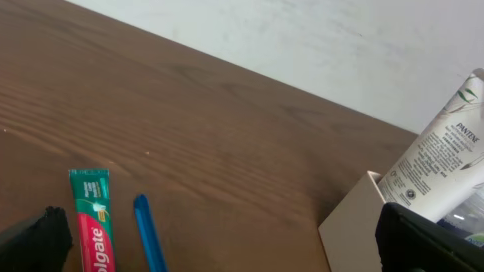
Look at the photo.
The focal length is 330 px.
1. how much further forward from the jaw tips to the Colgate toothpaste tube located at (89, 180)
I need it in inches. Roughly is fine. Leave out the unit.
6
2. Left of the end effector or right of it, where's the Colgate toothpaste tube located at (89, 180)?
left
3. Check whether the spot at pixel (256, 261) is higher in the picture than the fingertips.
Nope.
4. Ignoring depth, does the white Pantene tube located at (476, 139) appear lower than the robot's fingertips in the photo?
Nope.
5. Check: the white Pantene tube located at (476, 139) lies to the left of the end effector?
Nope.
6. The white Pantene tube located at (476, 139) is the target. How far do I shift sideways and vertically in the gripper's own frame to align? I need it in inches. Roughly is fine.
right by 8, then down by 2
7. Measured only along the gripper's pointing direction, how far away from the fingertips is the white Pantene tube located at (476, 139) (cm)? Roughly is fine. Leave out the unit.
14
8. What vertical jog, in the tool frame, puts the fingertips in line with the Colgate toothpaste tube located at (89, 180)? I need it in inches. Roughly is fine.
down by 4
